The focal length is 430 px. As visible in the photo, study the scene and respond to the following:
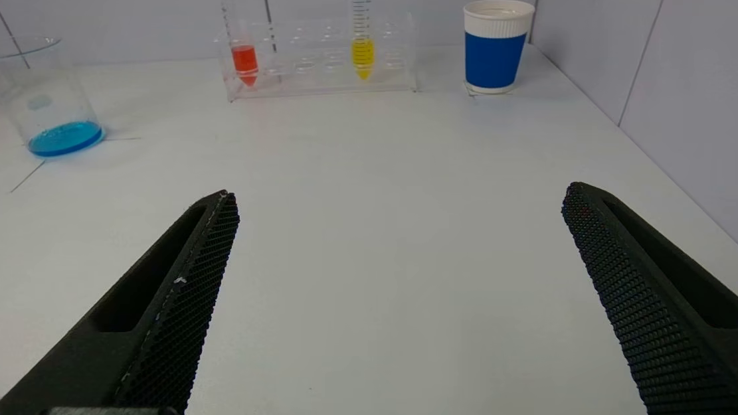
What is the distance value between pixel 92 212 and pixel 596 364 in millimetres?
398

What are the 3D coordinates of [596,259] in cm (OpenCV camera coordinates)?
(5.6, 1.3, 10.5)

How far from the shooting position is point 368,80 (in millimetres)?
545

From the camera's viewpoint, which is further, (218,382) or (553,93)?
(553,93)

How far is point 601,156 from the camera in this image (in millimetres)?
408

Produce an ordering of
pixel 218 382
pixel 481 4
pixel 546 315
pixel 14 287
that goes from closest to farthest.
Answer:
pixel 218 382, pixel 546 315, pixel 14 287, pixel 481 4

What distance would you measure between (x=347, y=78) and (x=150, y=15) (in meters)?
0.341

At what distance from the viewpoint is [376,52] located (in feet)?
1.758

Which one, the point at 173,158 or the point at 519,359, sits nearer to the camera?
the point at 519,359

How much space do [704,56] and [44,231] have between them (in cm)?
54.5

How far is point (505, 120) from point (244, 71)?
0.314 meters

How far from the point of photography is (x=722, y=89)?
31.9cm

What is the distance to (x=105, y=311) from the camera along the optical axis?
0.266 feet

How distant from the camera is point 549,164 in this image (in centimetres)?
40.1

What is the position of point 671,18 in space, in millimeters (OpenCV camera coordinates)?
(257, -160, 369)

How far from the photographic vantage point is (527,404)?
219 millimetres

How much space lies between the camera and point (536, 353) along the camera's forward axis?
9.56 inches

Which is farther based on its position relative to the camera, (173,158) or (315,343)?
(173,158)

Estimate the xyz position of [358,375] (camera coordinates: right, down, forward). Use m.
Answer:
(-0.006, 0.093, 0.237)

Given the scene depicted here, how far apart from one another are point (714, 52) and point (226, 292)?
39.7 cm

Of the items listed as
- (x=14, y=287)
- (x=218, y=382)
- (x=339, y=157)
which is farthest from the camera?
(x=339, y=157)

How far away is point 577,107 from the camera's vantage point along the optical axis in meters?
0.492

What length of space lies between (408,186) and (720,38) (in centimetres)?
25.5
